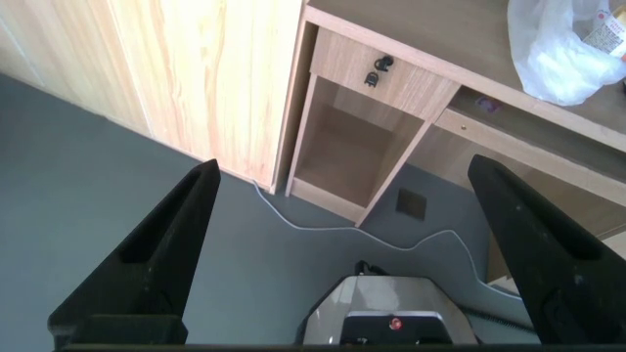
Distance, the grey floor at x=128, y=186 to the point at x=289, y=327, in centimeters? 69.6 cm
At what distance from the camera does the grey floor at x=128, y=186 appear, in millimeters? 1068 mm
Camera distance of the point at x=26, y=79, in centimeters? 111.7 cm
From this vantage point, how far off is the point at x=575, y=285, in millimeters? 78 mm
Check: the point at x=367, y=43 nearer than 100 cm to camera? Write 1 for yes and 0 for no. 1
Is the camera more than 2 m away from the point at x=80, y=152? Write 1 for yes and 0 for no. 0
